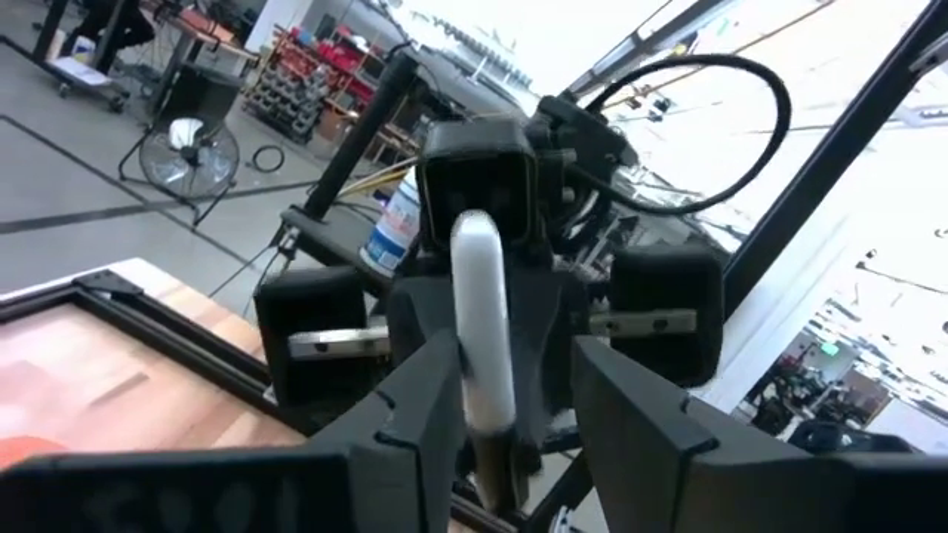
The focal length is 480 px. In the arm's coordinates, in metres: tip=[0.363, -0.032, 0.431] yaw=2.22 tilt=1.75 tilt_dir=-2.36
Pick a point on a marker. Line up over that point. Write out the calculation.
Marker: pixel (482, 326)
Going straight down, the gripper lands at: (493, 394)
Offset right in the picture ≈ -0.011 m
Offset up in the picture ≈ 0.001 m
Picture right, in the arm's axes = (cos(yaw), sin(yaw)) = (cos(2.22), sin(2.22)) = (-0.605, 0.797)
Picture up, in the arm's axes = (-sin(yaw), cos(yaw)) = (-0.797, -0.605)
Move = offset right × picture right + offset up × picture up = -0.011 × (-0.605, 0.797) + 0.001 × (-0.797, -0.605) = (0.006, -0.009) m
Target = tip + move = (0.363, -0.032) + (0.006, -0.009) = (0.369, -0.041) m
Distance to move = √(0.006² + (-0.009)²) = 0.011 m
Already lined up (within 0.02 m)? 0.011 < 0.02, so yes
